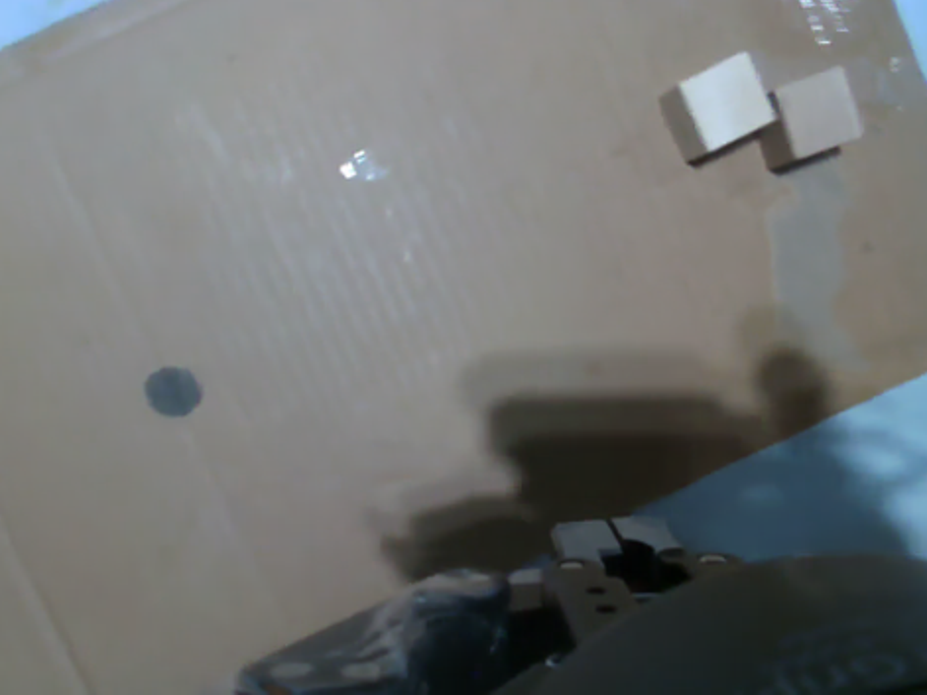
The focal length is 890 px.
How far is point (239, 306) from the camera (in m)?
0.38
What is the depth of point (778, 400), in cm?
39.5
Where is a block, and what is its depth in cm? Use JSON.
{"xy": [715, 107], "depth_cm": 35.6}
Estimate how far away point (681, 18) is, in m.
0.38
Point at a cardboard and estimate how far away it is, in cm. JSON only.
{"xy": [335, 195], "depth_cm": 37.8}
